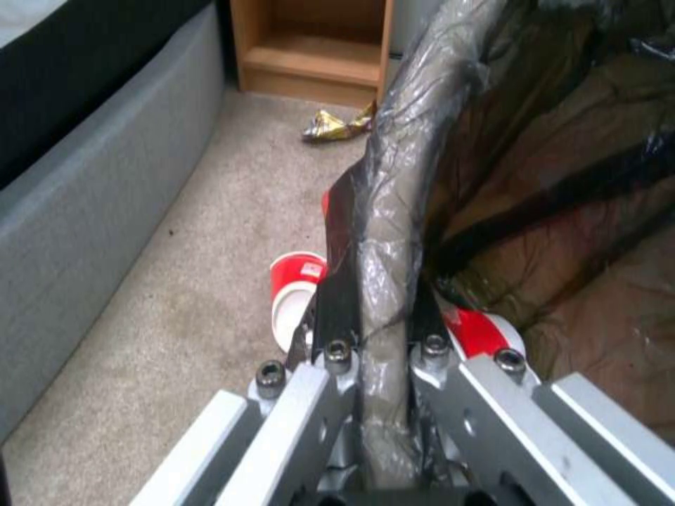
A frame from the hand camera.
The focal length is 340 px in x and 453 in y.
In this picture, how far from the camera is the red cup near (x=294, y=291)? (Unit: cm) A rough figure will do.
47
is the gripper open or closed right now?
partly open, with plastic between its fingers
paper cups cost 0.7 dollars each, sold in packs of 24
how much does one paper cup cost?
0.7 dollars
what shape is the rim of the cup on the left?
round
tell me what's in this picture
a gripper with twisted see-through plastic between its fingers is over a beige carpet, with red and white cups, a shiny gold wrapper and a wooden shelf unit in view.
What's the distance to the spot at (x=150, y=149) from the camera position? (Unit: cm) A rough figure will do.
58
